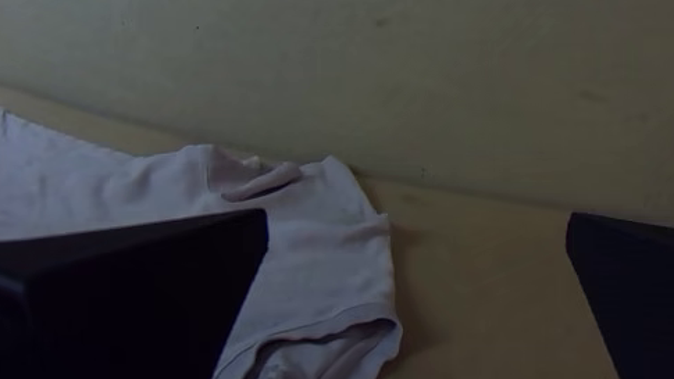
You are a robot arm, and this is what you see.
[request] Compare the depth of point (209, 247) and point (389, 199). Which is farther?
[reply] Point (389, 199).
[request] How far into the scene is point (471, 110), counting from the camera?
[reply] 54 cm.
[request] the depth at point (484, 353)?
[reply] 29 cm.
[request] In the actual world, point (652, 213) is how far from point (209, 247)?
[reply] 60 cm.
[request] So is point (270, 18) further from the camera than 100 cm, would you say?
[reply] No.
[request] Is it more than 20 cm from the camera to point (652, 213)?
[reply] Yes.
